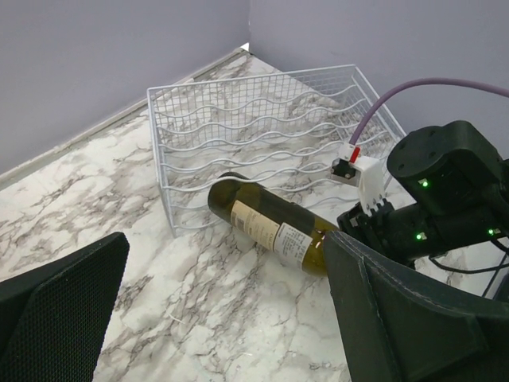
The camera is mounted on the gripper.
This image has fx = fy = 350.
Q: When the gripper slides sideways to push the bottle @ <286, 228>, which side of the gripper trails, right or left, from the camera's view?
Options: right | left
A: left
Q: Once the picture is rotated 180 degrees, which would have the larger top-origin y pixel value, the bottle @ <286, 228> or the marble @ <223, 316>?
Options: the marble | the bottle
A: the bottle
